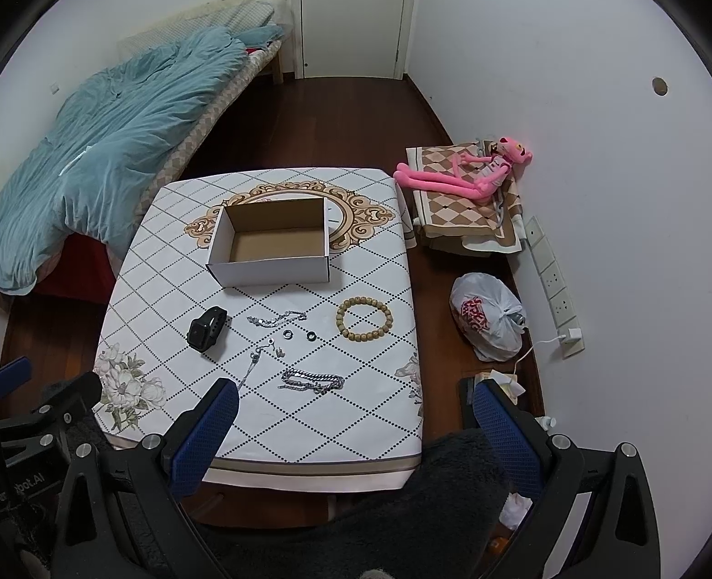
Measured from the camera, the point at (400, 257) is 0.476 m away.
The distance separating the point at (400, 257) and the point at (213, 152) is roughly 1.446 m.
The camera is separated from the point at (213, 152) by 1.339 m.
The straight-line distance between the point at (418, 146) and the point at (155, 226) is 1.402 m.
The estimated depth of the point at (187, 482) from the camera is 0.059 m.
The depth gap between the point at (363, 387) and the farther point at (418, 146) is 1.060 m.
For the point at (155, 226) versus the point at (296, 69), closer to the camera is the point at (155, 226).
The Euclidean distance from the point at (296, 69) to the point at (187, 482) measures 2.725 m.
